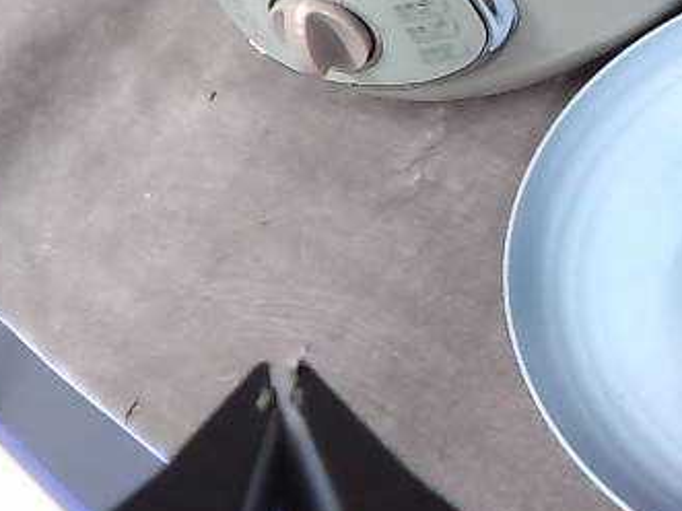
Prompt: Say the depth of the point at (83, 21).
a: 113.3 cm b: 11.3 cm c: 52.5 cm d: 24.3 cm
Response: c: 52.5 cm

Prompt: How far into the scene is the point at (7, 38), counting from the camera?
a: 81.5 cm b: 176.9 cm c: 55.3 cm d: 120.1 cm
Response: c: 55.3 cm

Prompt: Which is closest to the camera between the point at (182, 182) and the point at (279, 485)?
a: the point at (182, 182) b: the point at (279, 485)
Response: b: the point at (279, 485)

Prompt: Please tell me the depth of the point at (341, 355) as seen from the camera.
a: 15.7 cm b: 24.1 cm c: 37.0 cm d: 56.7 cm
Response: c: 37.0 cm

